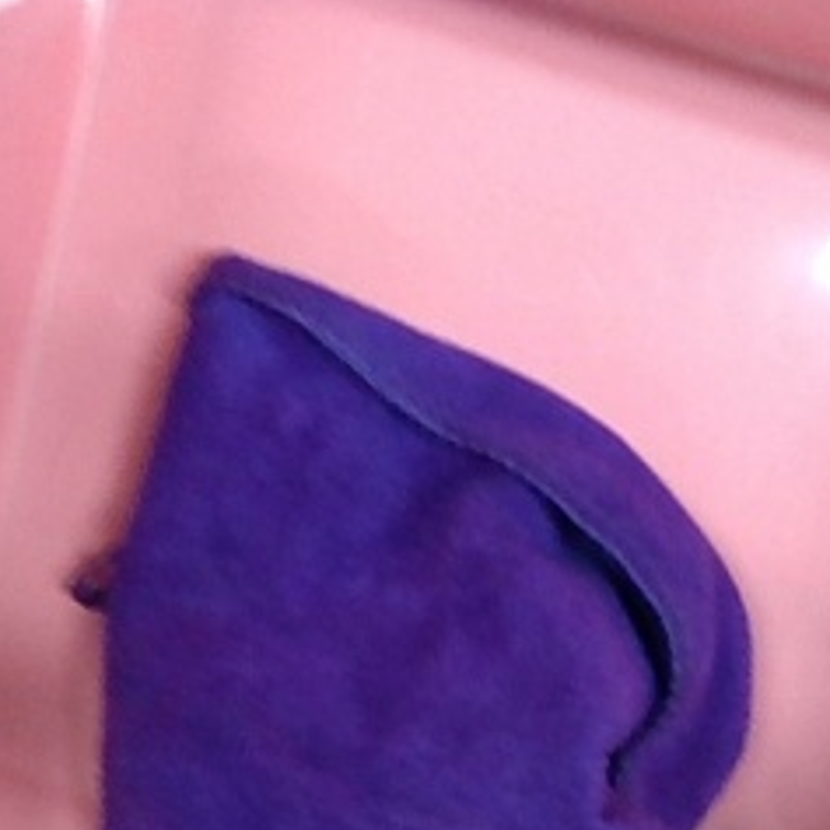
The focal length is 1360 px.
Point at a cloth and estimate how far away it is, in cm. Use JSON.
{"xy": [418, 775], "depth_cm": 24.5}
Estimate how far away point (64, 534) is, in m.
0.291
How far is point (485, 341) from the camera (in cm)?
28.0
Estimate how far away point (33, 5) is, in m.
0.236
